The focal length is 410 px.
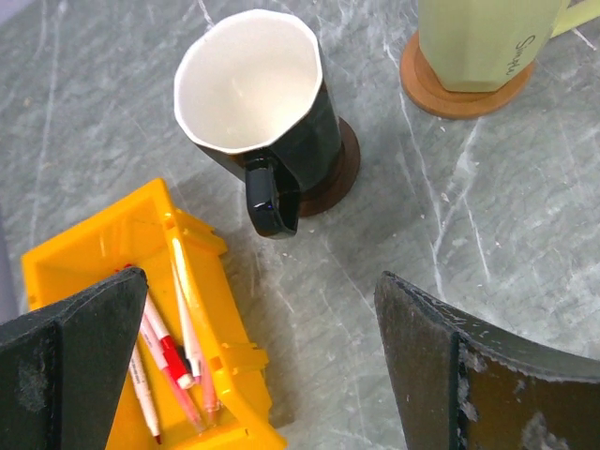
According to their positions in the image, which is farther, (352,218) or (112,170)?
(112,170)

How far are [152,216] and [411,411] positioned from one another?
21.6 centimetres

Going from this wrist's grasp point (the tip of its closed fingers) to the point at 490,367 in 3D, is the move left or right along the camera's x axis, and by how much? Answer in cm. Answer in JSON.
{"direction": "right", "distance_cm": 4.9}

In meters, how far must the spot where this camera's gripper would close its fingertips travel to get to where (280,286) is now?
0.152

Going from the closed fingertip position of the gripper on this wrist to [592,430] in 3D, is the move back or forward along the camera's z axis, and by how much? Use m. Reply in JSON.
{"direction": "back", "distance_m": 0.094}

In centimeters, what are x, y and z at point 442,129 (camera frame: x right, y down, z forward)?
(10.3, -6.9, 29.9)

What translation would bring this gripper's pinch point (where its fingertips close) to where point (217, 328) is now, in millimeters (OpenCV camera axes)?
(-33, 41, 82)

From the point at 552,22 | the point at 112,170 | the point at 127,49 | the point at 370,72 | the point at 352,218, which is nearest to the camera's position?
the point at 552,22

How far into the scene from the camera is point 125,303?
0.124 metres

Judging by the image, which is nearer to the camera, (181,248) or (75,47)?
(181,248)

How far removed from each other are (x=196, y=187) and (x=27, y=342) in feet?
0.891

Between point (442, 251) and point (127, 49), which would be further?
point (127, 49)

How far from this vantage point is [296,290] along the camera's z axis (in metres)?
0.295

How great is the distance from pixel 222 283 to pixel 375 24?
0.797 feet

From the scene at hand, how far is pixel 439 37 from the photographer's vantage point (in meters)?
0.241

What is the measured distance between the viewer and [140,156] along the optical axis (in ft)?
1.192

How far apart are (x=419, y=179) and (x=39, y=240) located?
0.344m

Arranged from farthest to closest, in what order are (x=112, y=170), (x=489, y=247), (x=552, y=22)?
(x=112, y=170), (x=489, y=247), (x=552, y=22)

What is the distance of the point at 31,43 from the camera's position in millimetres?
449

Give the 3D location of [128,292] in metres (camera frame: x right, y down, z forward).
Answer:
(-0.056, 0.022, 0.128)

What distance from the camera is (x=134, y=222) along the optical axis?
0.272 m

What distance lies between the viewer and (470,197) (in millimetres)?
282

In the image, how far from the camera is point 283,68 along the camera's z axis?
237 millimetres

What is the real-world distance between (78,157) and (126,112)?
0.215 ft

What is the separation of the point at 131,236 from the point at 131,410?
0.128m

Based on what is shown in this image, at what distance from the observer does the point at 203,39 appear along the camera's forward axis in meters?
0.223

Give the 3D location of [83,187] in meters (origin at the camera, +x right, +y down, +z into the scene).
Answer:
(-0.206, -0.035, 0.371)
